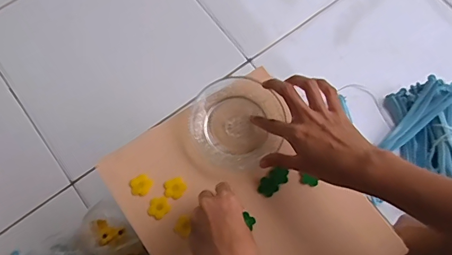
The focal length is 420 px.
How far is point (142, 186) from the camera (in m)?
0.488
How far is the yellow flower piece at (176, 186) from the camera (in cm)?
49.1
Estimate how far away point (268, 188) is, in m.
0.489
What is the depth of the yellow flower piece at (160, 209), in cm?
48.1
